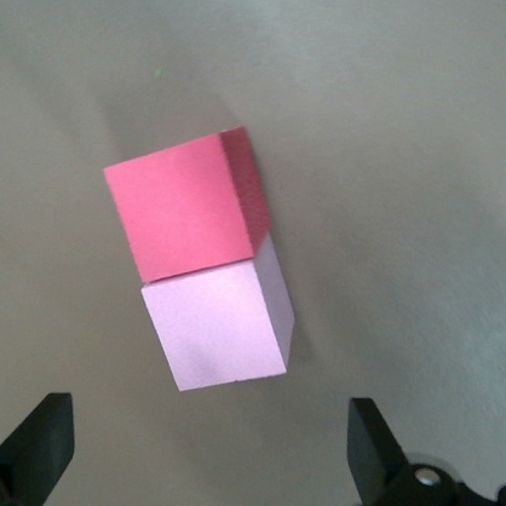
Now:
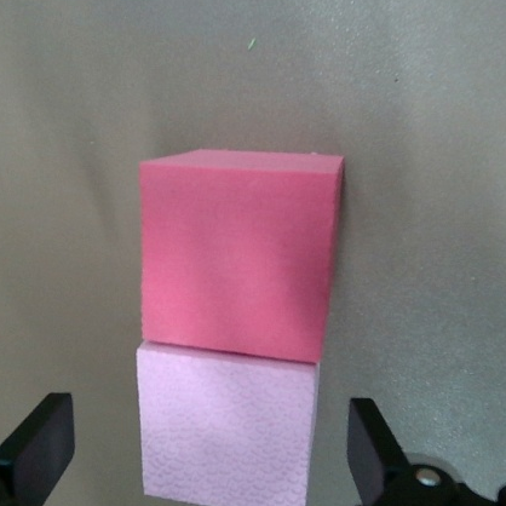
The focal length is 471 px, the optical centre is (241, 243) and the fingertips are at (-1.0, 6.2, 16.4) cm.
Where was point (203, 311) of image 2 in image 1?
[173, 249]
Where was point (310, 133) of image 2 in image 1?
[217, 119]
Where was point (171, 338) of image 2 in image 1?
[160, 274]
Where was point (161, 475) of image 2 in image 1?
[186, 371]
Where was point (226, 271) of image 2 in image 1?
[177, 218]
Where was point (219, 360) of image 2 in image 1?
[193, 277]
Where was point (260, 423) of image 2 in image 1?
[232, 310]
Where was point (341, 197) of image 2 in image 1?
[253, 154]
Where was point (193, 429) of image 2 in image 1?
[194, 329]
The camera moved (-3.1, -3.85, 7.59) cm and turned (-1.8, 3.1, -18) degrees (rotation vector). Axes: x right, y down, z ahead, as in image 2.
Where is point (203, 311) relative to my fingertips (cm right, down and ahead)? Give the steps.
Match in image 1: (173, 249)
Lens distortion: small
With the camera's turn undone = (173, 249) rotated by (1.8, -3.1, 18) degrees = (151, 209)
Shift in y = 209 - 311 = -102 px
Pixels from centre = 209 - 243 = -34 px
Depth = (focal length * move down - pixels from centre * move ahead) / shift = (471 * (-3.85) - (-34) * 7.59) / (-102) = (-1813.35 - (-258.06)) / (-102) = -1555.29 / (-102) = 15.2 cm
Right of the camera = (x - centre x) * depth / focal length = (203 - 241) * 15.2 / 471 = -1.2 cm
Down from the camera = (y - centre y) * depth / focal length = (311 - 243) * 15.2 / 471 = 2.2 cm
Offset = (right, down, depth) - fingertips = (-1.2, 2.2, 15.2) - (-1.0, 6.2, 16.4) = (-0.2, -4.0, -1.2) cm
Would closing now pinch that exact spot? no
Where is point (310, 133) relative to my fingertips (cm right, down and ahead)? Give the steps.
Match in image 1: (217, 119)
Lens distortion: small
With the camera's turn undone = (217, 119) rotated by (1.8, -3.1, 18) degrees = (234, 98)
Shift in x = 234 - 310 = -76 px
Pixels from centre = 234 - 241 = -7 px
Depth = (focal length * move right - pixels from centre * move ahead) / shift = (471 * (-3.1) - (-7) * 7.59) / (-76) = (-1460.1 - (-53.13)) / (-76) = -1406.97 / (-76) = 18.5 cm
Right of the camera = (x - centre x) * depth / focal length = (310 - 241) * 18.5 / 471 = 2.7 cm
Down from the camera = (y - centre y) * depth / focal length = (133 - 243) * 18.5 / 471 = -4.3 cm
Offset = (right, down, depth) - fingertips = (2.7, -4.3, 18.5) - (-1.0, 6.2, 16.4) = (3.7, -10.5, 2.1) cm
Would closing now pinch that exact spot? no
